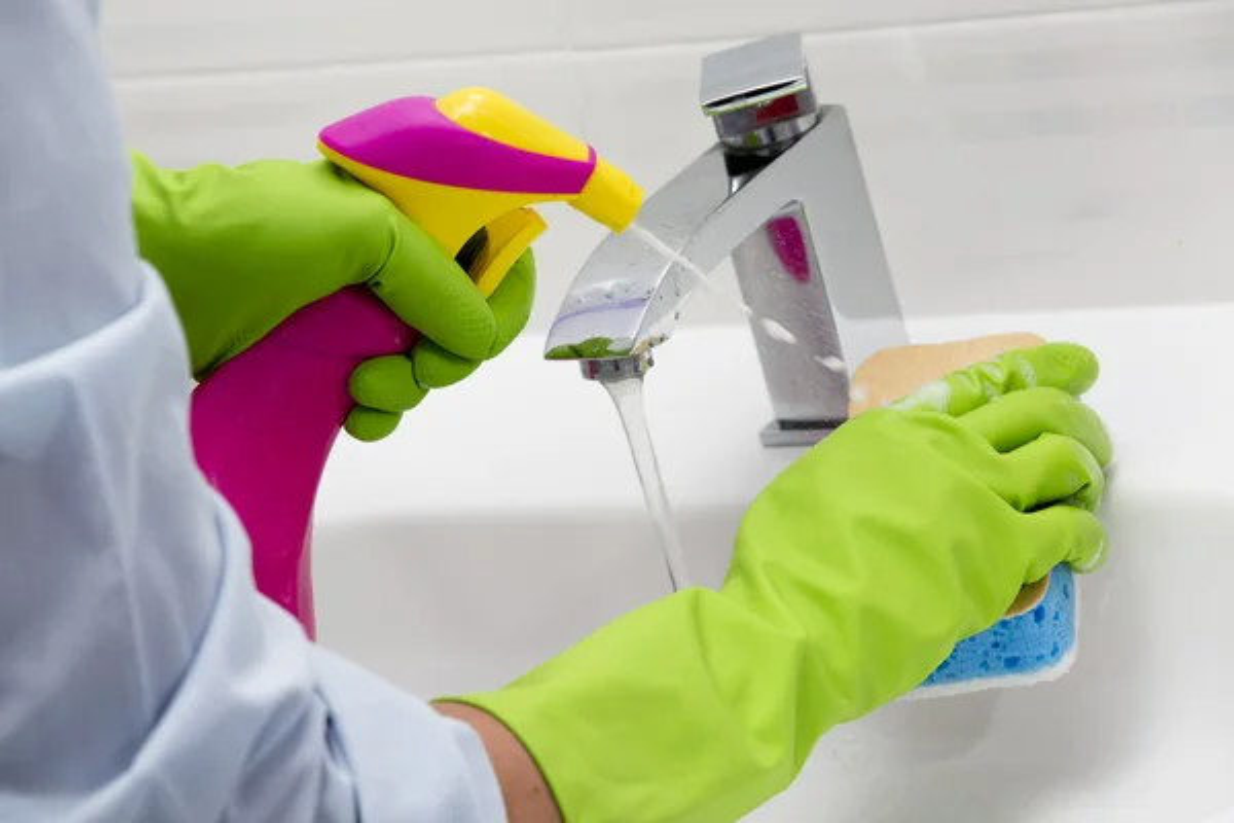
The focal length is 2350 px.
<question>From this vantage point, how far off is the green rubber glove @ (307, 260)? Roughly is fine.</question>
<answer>around 797 mm</answer>
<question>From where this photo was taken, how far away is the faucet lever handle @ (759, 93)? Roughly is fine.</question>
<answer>around 850 mm</answer>
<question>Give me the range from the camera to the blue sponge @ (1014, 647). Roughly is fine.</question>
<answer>around 843 mm</answer>
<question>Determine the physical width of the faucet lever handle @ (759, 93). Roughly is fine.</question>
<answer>around 41 mm</answer>
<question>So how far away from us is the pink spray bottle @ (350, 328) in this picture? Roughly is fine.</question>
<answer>around 827 mm</answer>
